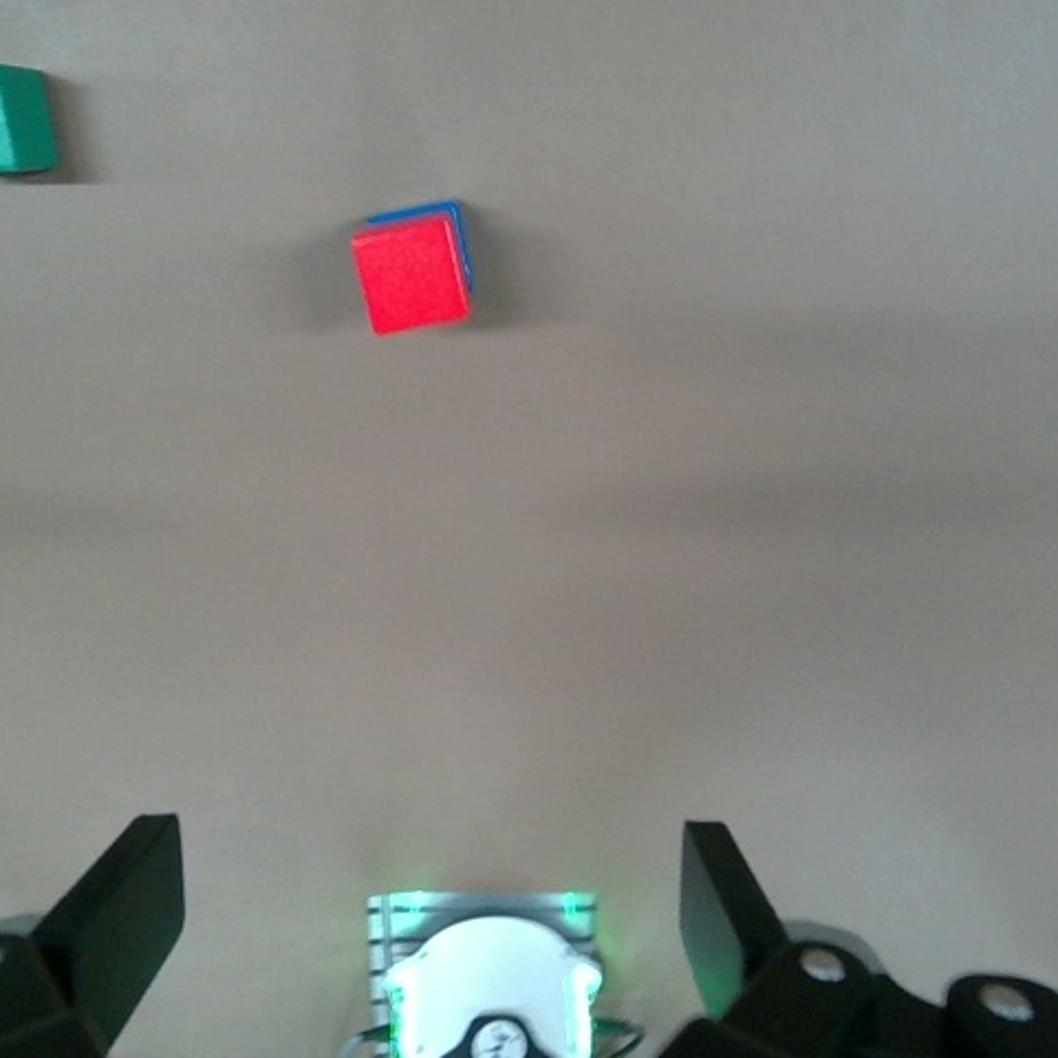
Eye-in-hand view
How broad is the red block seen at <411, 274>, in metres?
Approximately 0.049 metres.
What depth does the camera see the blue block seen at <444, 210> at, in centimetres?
Looks like 45.9 centimetres.
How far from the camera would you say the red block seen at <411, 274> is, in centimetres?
42.8 centimetres, roughly.
